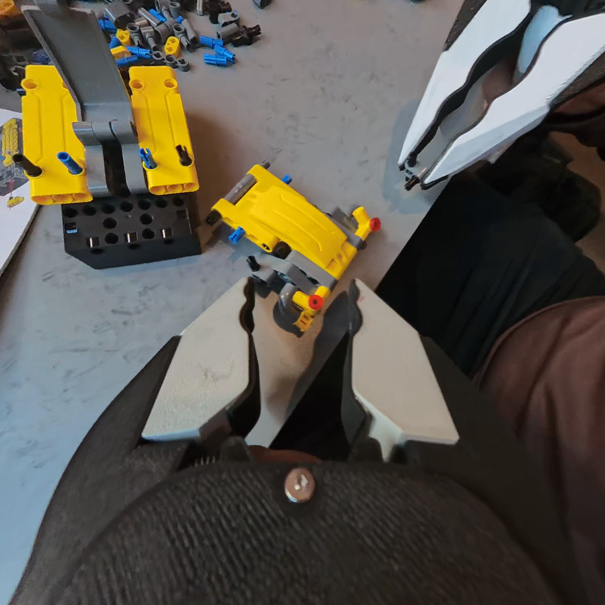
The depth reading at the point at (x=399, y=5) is 9.3in.
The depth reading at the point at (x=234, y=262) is 6.2in.
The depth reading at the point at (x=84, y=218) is 4.9in.
